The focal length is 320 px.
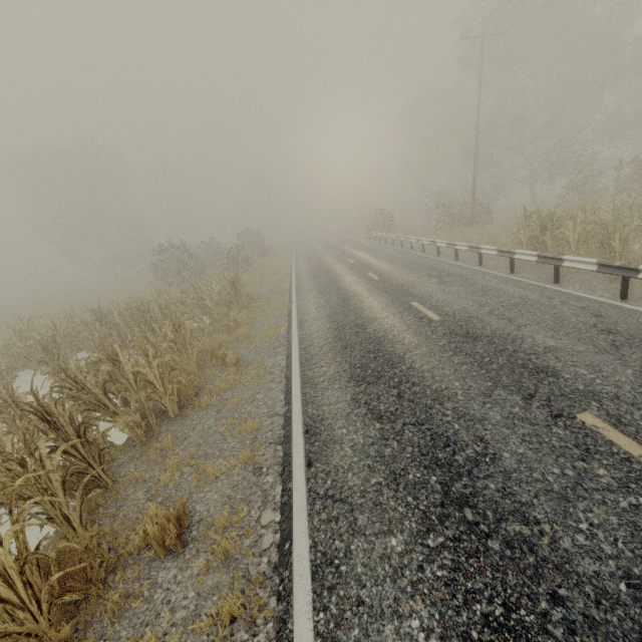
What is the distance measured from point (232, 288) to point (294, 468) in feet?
36.2

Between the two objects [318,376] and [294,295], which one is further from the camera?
[294,295]

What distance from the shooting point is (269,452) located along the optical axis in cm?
488

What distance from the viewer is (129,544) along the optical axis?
3754 millimetres

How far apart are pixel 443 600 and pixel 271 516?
2.01 m

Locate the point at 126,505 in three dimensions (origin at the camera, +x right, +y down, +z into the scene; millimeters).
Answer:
(-2700, 2560, 4465)

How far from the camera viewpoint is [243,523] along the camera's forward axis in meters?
3.82

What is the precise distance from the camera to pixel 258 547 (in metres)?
3.45

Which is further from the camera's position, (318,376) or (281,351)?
(281,351)

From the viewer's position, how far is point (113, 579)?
3.47m

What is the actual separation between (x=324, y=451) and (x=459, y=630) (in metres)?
2.35

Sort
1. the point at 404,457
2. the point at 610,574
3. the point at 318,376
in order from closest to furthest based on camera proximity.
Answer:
the point at 610,574
the point at 404,457
the point at 318,376

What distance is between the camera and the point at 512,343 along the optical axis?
6055mm

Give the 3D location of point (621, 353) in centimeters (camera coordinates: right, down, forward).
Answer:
(477, 52, 510)

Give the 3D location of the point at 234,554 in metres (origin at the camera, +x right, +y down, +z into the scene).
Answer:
(-0.94, 2.52, 3.47)

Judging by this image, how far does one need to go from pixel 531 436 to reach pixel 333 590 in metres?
2.79

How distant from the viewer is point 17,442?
3395mm

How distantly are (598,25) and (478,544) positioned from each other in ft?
114

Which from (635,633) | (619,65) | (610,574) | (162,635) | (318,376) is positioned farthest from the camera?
(619,65)

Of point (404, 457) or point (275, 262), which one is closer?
point (404, 457)

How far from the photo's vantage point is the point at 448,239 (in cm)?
1881

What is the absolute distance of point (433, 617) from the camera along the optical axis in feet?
7.98
